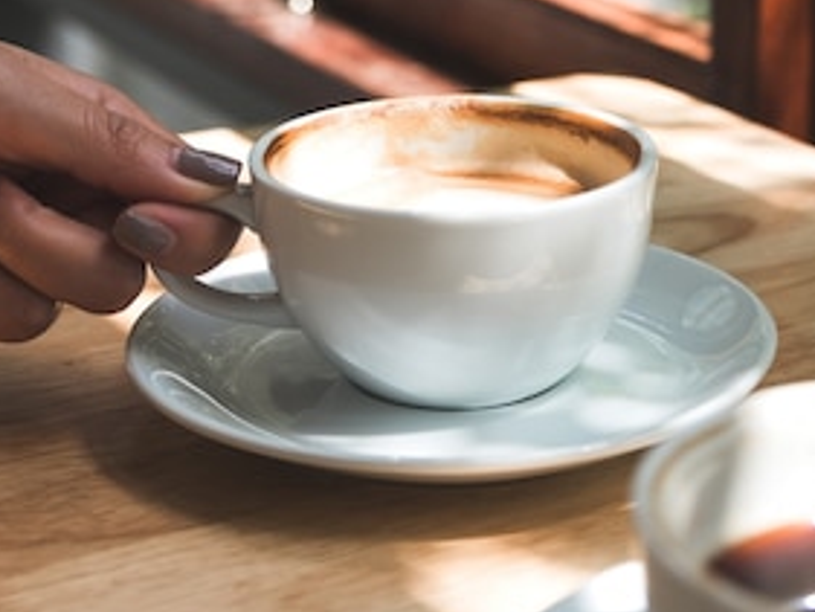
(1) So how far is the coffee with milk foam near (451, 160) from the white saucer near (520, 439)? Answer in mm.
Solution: 93
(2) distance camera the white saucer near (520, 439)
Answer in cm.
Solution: 69
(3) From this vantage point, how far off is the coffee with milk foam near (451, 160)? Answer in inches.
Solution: 30
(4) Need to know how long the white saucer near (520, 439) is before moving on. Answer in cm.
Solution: 14
